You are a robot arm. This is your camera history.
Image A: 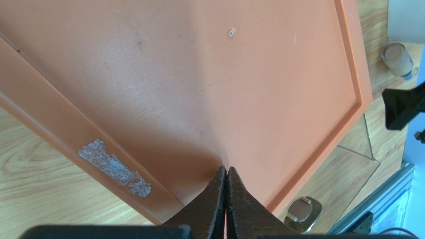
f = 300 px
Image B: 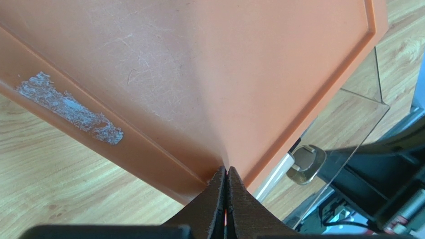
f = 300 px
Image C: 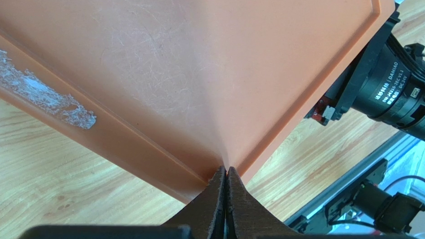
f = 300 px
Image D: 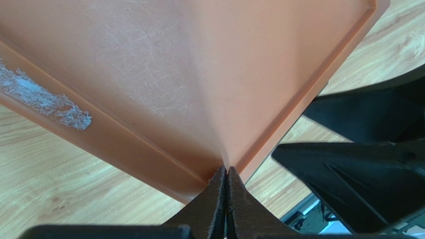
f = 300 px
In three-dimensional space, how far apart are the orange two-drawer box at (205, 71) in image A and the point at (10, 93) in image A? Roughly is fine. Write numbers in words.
Seven centimetres.
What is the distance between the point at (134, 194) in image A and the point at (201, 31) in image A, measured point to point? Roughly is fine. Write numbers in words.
Seven centimetres.
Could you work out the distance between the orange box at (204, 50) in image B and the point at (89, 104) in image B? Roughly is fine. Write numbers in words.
Five centimetres.
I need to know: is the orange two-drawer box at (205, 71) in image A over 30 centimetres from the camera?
No.
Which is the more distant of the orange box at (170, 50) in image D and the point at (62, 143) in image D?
The point at (62, 143) in image D.
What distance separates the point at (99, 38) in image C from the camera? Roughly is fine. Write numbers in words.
Ten centimetres.
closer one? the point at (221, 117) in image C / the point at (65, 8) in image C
The point at (65, 8) in image C.
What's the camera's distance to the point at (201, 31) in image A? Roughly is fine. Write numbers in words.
Twelve centimetres.
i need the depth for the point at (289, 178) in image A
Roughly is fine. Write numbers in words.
Eighteen centimetres.
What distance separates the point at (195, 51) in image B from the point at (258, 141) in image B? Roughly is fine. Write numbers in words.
Six centimetres.
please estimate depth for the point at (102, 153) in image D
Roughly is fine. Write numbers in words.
Ten centimetres.
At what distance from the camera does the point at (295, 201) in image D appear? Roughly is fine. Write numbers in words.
Fifty-one centimetres.
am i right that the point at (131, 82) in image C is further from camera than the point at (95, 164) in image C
No.
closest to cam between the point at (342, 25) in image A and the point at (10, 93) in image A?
The point at (10, 93) in image A.
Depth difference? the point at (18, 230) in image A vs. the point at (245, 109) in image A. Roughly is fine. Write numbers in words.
Ten centimetres.
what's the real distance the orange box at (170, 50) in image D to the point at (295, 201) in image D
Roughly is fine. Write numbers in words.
Forty-seven centimetres.
